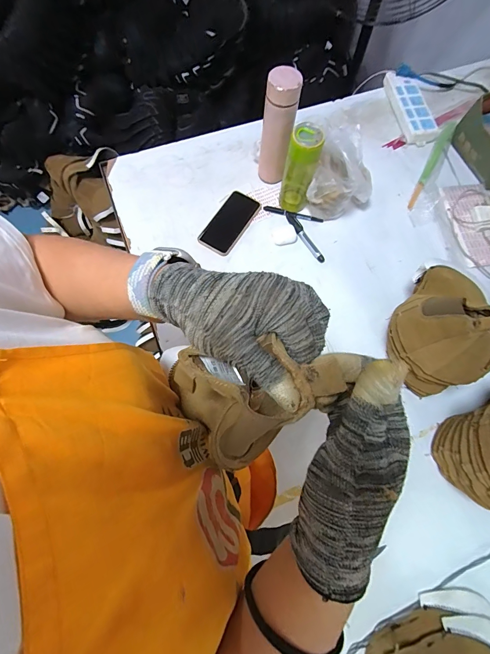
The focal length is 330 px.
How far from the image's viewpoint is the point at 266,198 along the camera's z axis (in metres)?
0.799

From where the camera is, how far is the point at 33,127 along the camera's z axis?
55.29 inches

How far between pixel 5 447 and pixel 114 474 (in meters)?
0.067

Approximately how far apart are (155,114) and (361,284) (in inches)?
45.07

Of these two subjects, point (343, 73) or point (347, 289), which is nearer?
point (347, 289)

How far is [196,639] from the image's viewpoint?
20.4cm

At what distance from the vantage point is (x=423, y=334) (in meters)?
0.501

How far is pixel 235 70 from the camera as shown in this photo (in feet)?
4.941

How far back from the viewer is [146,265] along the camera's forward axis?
260 mm

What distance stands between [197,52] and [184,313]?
164.3cm

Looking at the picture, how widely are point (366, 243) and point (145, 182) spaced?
562 mm

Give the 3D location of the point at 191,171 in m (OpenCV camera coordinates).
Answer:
(-0.136, -0.391, 0.823)

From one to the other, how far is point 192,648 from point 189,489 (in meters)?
0.090

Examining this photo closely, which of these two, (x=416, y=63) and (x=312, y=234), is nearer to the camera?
(x=312, y=234)

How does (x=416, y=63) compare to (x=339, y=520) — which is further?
(x=416, y=63)

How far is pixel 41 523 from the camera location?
16.2cm

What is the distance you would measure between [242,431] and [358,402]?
0.118 m

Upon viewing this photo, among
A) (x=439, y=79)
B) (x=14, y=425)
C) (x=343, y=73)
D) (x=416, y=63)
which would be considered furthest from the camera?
(x=343, y=73)

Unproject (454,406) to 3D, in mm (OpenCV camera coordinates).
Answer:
(417, 159, 650)

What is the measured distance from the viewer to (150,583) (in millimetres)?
189

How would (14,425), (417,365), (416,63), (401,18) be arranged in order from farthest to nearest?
(416,63) → (401,18) → (417,365) → (14,425)

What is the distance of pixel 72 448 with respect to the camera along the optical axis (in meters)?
0.195

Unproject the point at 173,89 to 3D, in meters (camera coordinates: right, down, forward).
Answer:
(-0.296, -0.986, 1.355)
